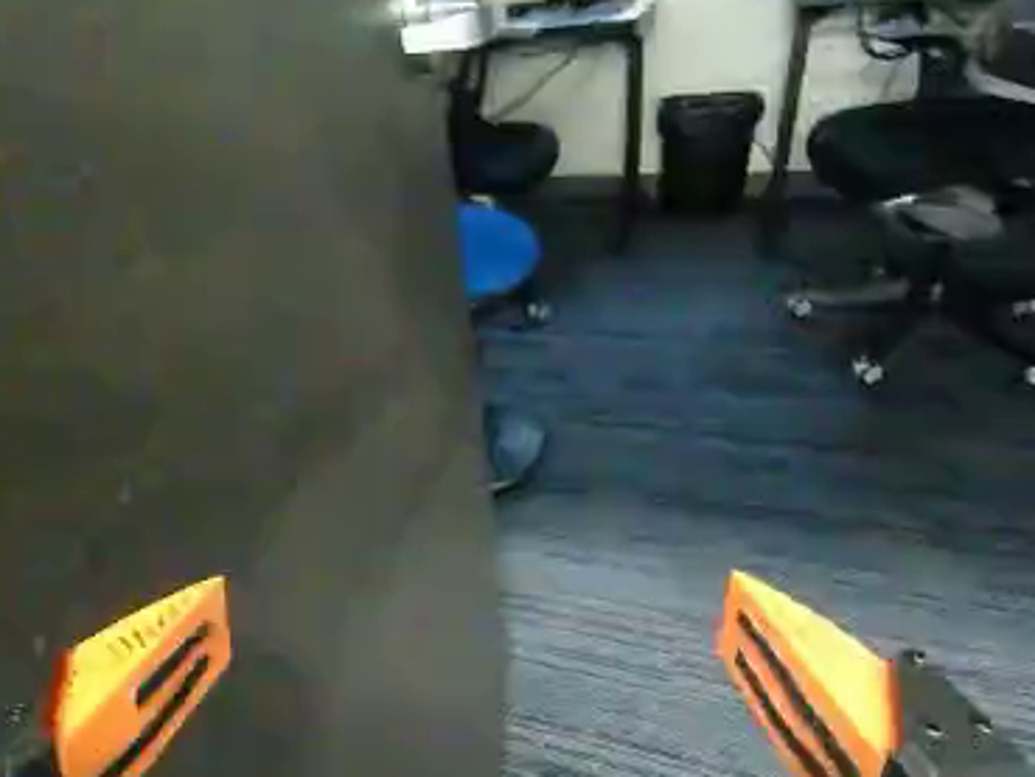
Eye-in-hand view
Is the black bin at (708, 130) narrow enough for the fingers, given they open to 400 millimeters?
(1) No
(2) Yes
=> (2)
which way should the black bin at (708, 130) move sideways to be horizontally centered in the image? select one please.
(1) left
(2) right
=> (1)
